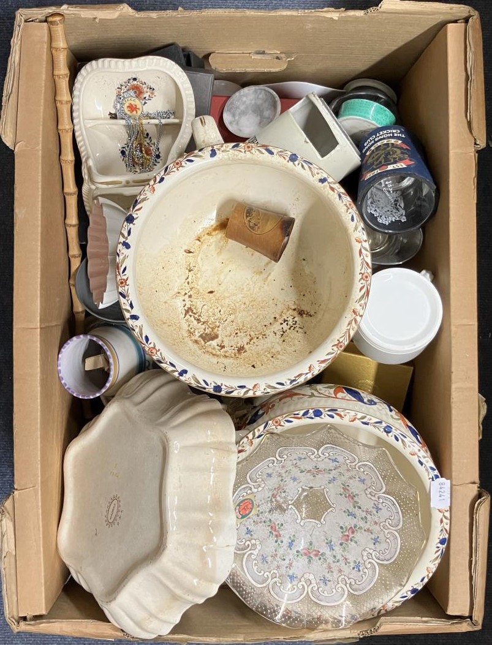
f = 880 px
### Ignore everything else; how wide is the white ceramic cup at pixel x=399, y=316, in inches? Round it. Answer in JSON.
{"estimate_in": 3}

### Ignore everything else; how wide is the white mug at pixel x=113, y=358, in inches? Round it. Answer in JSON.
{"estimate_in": 3}

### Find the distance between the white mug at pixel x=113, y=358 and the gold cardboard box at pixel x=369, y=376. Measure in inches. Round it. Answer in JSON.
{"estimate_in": 10}

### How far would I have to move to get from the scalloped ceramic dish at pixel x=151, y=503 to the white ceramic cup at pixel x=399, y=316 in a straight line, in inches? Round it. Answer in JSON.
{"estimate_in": 12}

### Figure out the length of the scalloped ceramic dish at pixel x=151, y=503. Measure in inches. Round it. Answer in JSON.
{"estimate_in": 9}

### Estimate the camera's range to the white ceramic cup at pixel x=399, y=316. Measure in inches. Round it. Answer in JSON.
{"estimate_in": 34}

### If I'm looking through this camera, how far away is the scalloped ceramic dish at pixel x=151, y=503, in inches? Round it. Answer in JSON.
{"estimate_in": 31}

